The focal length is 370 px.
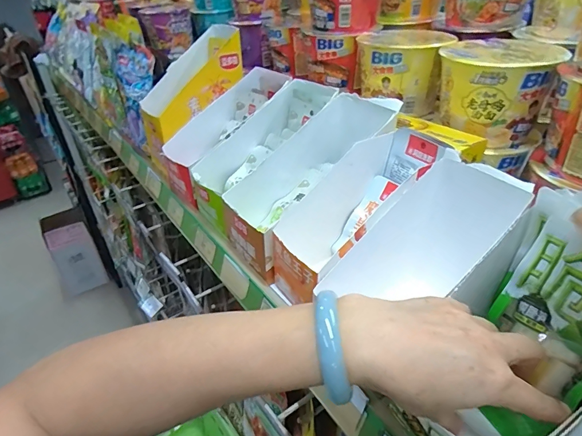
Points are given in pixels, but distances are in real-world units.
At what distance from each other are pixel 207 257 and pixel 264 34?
0.571 m

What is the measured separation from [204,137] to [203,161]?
12.6 centimetres

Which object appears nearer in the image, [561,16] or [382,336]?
[382,336]

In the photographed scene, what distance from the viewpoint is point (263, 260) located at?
417 millimetres

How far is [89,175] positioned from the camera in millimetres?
1632

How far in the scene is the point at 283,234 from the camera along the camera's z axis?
1.322ft

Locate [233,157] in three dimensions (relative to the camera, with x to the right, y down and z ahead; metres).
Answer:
(-0.086, -0.091, 0.554)

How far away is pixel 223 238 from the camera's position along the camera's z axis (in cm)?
49.4

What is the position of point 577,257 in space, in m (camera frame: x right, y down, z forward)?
(0.198, 0.027, 0.256)

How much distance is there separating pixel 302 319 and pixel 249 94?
50.1 centimetres

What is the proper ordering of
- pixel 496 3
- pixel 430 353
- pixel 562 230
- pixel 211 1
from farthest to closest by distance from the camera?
1. pixel 211 1
2. pixel 496 3
3. pixel 562 230
4. pixel 430 353

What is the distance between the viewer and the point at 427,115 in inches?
23.54

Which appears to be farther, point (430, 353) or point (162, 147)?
point (162, 147)

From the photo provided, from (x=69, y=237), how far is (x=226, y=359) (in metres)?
2.051

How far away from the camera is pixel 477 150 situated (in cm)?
44.7

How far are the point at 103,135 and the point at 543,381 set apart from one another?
1025mm

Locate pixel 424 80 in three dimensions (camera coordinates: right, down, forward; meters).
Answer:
(0.201, -0.207, 0.557)

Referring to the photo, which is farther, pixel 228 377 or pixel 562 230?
pixel 562 230

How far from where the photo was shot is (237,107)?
64.0cm

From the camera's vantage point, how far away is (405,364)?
0.673ft

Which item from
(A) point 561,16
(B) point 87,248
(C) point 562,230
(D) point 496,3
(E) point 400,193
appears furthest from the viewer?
(B) point 87,248

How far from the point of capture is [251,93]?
0.636 meters

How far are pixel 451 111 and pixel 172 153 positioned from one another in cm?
42.5
